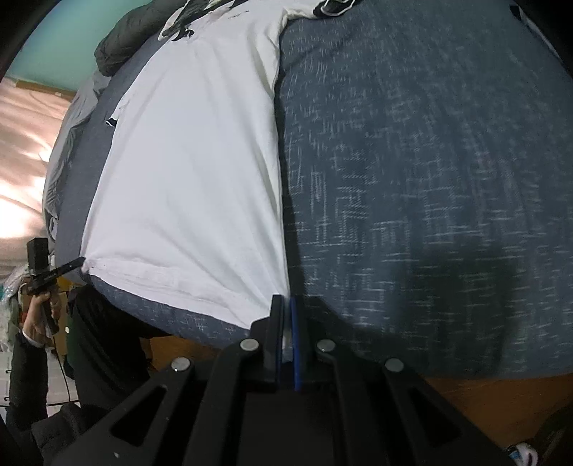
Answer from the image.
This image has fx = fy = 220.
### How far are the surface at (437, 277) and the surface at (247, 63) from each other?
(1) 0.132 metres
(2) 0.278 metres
2

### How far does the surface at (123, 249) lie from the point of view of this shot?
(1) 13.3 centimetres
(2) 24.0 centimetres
2

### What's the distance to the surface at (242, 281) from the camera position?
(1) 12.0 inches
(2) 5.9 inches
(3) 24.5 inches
2

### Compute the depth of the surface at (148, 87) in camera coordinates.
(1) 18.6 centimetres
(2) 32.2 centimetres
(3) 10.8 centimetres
2

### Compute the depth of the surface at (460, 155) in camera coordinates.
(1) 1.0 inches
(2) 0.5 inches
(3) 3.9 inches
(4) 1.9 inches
3

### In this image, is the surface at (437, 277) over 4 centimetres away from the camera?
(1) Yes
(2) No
1

